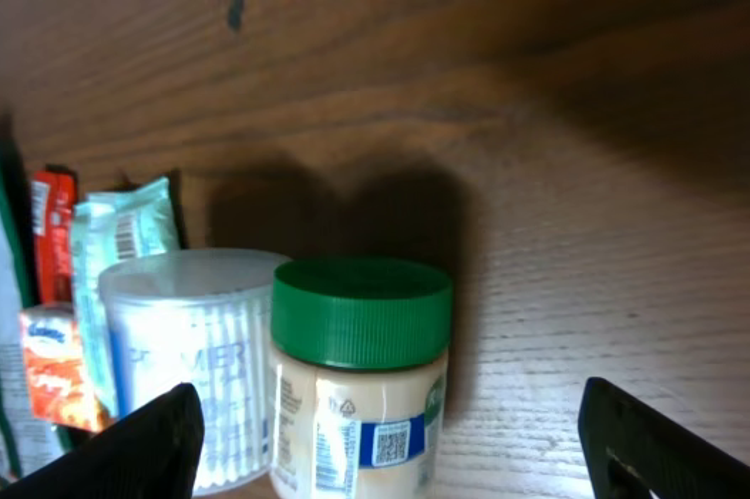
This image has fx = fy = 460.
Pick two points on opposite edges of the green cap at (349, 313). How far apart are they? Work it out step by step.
Physical size ≈ 6.1 cm
Edge pixels: (272, 313), (450, 313)
Apparent size = 450 - 272 = 178 px
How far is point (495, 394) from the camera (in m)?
0.193
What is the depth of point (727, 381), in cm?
15.6
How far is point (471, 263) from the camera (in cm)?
18.9
